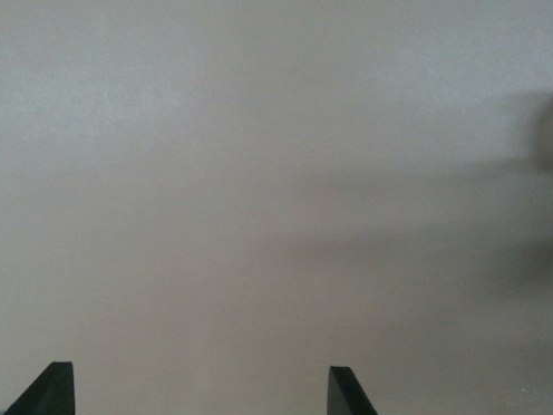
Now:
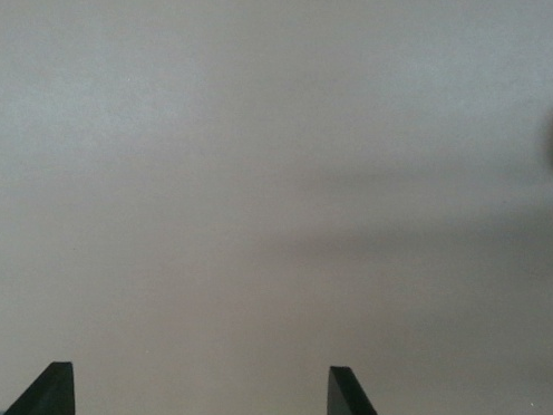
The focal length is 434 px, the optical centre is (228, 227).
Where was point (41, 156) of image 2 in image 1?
[45, 143]
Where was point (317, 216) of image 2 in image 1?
[314, 204]
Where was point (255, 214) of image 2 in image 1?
[254, 201]
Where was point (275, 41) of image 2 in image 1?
[275, 32]
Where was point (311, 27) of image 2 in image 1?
[310, 18]
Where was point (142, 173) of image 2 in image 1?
[143, 160]
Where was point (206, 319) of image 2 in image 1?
[206, 304]
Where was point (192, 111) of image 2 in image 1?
[193, 99]
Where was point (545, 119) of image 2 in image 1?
[538, 110]
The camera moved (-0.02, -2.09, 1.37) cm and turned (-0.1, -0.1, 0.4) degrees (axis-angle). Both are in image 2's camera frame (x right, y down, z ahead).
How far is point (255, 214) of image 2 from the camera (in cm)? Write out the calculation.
Same point in image 1: (254, 201)
Lens distortion: small
Corrected for the turn = (254, 201) rotated by (0.1, 0.1, -0.4) degrees = (255, 200)
Parallax in y = 200 − 214 = -14 px
Pixels from centre = 200 − 227 = -27 px
Depth = (focal length × move down − pixels from centre × move ahead) / parallax = (434 × (-2.09) − (-27) × 1.37) / (-14) = (-907.06 − (-36.99)) / (-14) = -870.07 / (-14) = 62.1 cm
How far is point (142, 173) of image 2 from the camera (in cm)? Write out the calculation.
Same point in image 1: (143, 160)
Lens distortion: small
Corrected for the turn = (143, 160) rotated by (0.1, 0.1, -0.4) degrees = (143, 160)
Parallax in y = 160 − 173 = -13 px
Pixels from centre = 160 − 227 = -67 px
Depth = (focal length × move down − pixels from centre × move ahead) / parallax = (434 × (-2.09) − (-67) × 1.37) / (-13) = (-907.06 − (-91.79)) / (-13) = -815.27 / (-13) = 62.7 cm
